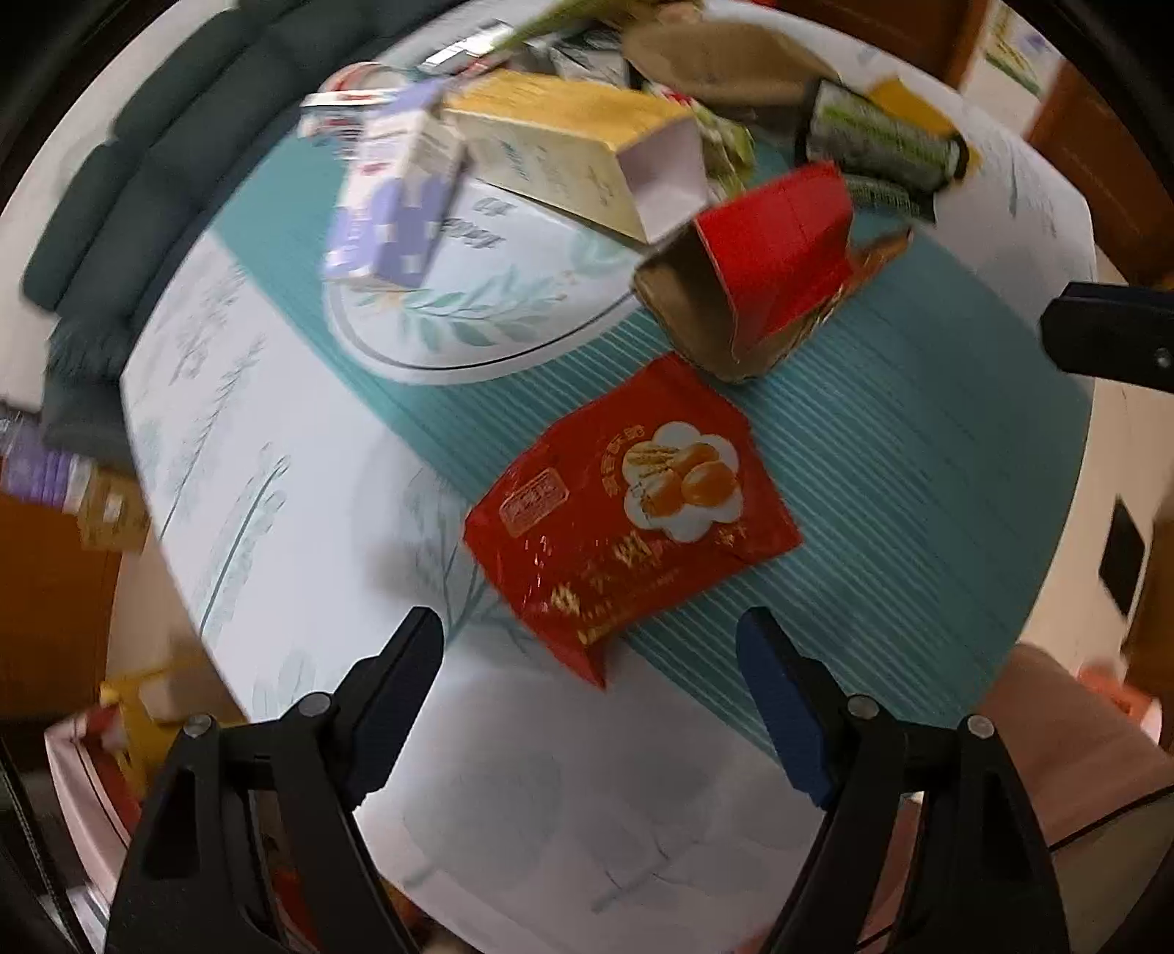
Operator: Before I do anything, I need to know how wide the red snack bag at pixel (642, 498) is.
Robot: roughly 9.1cm
